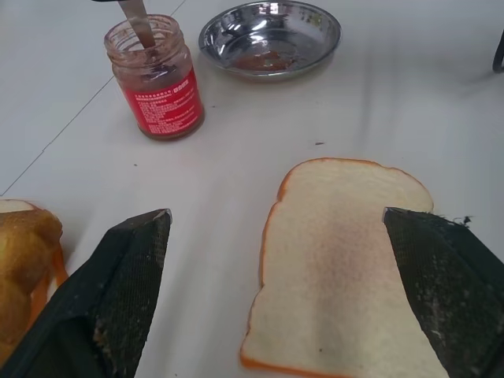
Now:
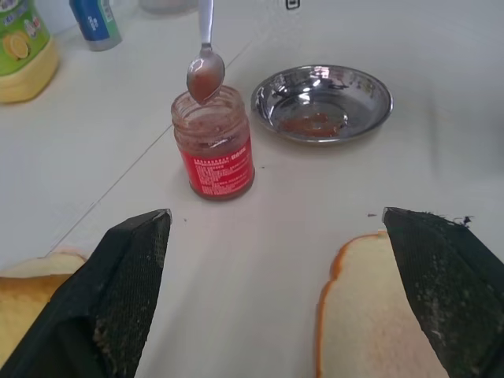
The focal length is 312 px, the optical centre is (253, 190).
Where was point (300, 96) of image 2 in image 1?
[251, 35]
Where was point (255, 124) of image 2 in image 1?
[203, 61]
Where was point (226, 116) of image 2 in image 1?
[162, 45]
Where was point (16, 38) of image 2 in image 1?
out of view
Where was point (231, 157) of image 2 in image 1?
[173, 90]
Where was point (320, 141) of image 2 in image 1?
[270, 75]
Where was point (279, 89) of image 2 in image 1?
[228, 27]
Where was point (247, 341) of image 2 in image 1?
[198, 264]
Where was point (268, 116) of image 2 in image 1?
[218, 54]
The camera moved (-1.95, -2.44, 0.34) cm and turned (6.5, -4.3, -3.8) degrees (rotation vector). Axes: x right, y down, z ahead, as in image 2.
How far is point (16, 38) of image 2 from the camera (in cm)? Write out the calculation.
Same point in image 1: out of view, so can't triangulate
Depth ≈ 37.5 cm
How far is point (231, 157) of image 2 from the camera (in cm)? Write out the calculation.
Same point in image 1: (173, 90)
Lens distortion: small
With the camera's turn undone = (173, 90) rotated by (-6.5, 4.3, 3.8) degrees = (205, 125)
Disparity in y = 125 - 157 = -32 px
Pixels from centre = 125 - 190 = -65 px
Depth = (focal length × move down - pixels from centre × move ahead) / disparity = (312 × (-2.44) - (-65) × 0.34) / (-32) = (-761.28 - (-22.1)) / (-32) = -739.18 / (-32) = 23.1 cm
